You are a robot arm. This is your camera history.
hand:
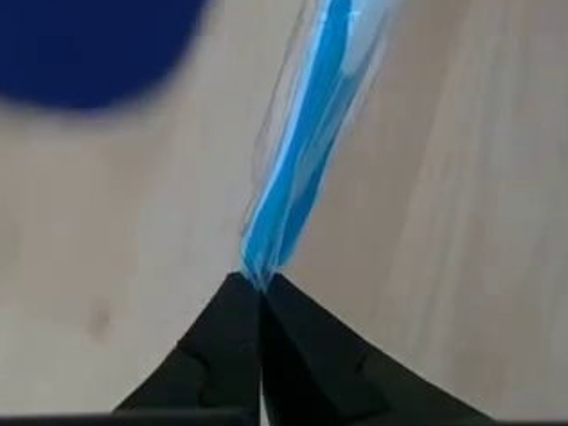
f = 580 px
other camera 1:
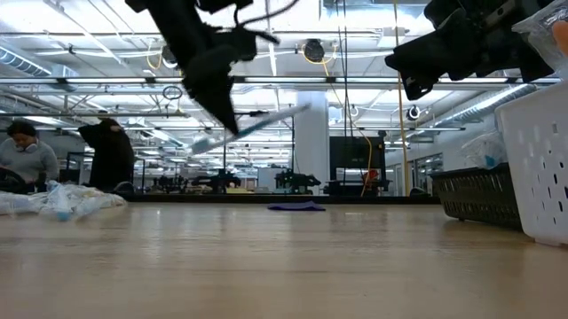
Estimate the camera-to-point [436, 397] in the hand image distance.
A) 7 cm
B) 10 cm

A)

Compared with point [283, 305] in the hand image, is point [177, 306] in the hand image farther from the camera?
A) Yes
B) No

A)

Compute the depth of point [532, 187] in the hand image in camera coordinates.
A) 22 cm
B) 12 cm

A)

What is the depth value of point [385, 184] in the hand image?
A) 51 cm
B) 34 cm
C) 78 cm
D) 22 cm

D)

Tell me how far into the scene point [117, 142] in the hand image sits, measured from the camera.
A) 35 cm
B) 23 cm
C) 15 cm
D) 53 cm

B)

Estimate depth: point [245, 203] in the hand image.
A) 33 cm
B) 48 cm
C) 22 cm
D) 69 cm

C)

